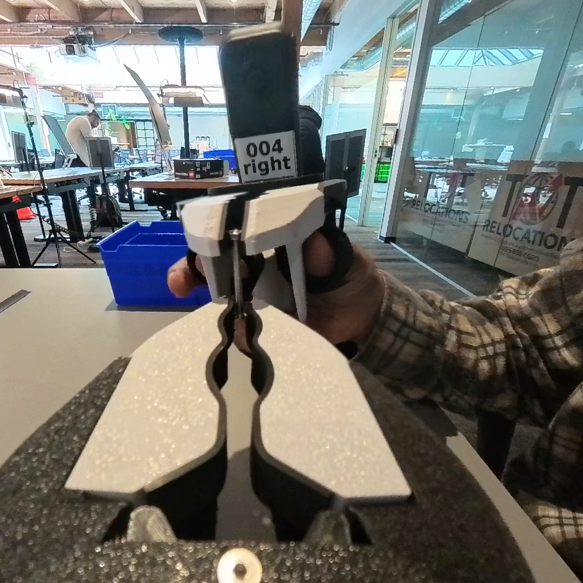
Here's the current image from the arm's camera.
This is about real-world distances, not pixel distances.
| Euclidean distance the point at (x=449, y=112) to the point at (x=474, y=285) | 1.54m. |
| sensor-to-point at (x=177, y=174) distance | 1.85m. |
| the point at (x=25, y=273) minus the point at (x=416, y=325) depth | 0.38m. |
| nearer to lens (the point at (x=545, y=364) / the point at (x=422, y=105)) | The point at (x=545, y=364). |
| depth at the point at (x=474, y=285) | 3.03m. |
